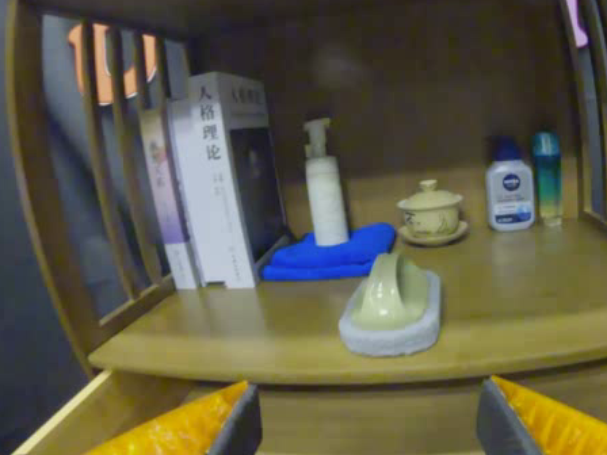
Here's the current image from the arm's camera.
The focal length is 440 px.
- how far between the white pump bottle at pixel <323, 184> and the countertop at pixel <553, 306>
(A) 22 in (B) 13 in
- (B) 13 in
- Measure how far the spot at pixel <411, 310> and the folded blue cloth at pixel <332, 255> are from each other.
(A) 3 in (B) 5 in (C) 8 in
- (C) 8 in
- How do the countertop at pixel <553, 306> and the saucer at pixel <432, 241> compare, which is closer to the camera?
(A) the countertop (B) the saucer
- (A) the countertop
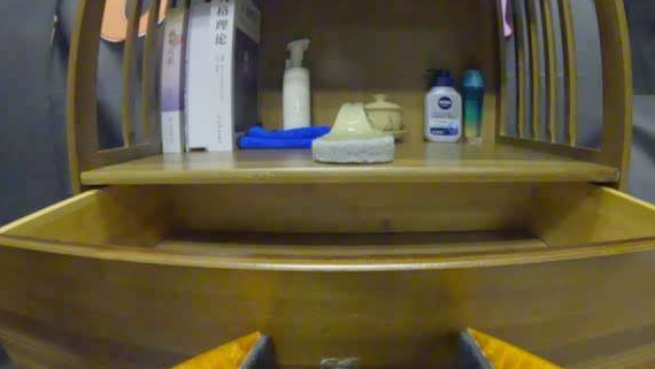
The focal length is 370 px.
- how far between the countertop at pixel <162, 171> and the blue cloth at pixel <283, 136>
(A) 8 in (B) 17 in
- (A) 8 in
- Measure how far the white pump bottle at pixel <295, 85> and the small lidded pot at pixel <383, 113> are from each other.
(A) 6 in (B) 9 in (C) 4 in
- (A) 6 in
- How do the white pump bottle at pixel <295, 85> and the countertop at pixel <162, 171> compare, which is closer to the camera?
(A) the white pump bottle (B) the countertop
- (B) the countertop
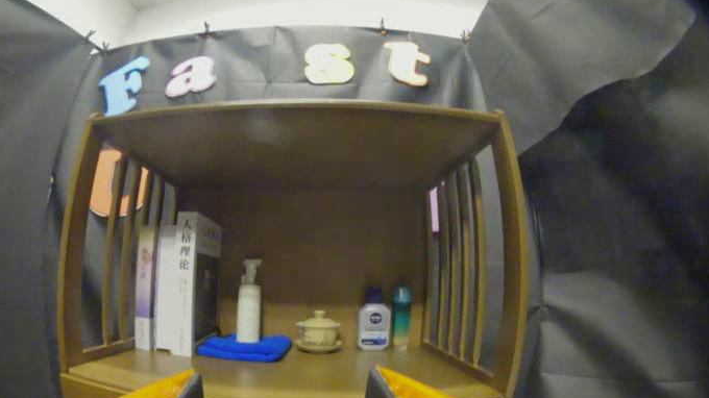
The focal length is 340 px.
- how far between the countertop stand books at pixel <182, 281> and the white pump bottle at pixel <248, 301>
(A) 6 in (B) 11 in
- (A) 6 in
- Measure how far the folded blue cloth at pixel <244, 347> and the small lidded cup at pixel <319, 331> are from each other.
(A) 19 in (B) 36 in (C) 10 in (D) 5 in
- (D) 5 in
- How do the countertop stand books at pixel <182, 281> and the small lidded cup at pixel <319, 331> compare, which is closer to the camera?
(A) the countertop stand books (B) the small lidded cup
- (A) the countertop stand books
